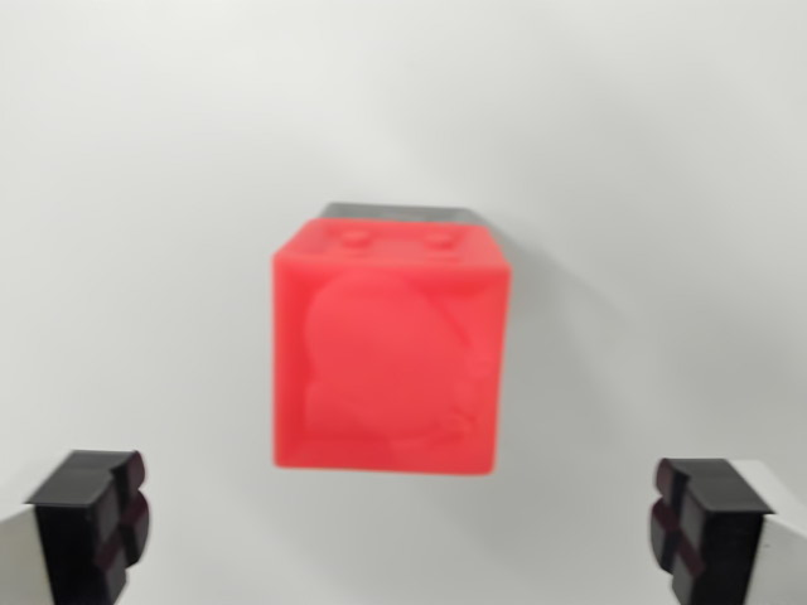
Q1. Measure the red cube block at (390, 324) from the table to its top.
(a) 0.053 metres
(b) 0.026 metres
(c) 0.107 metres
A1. (c)

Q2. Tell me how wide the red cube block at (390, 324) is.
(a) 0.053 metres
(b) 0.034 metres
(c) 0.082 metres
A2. (a)

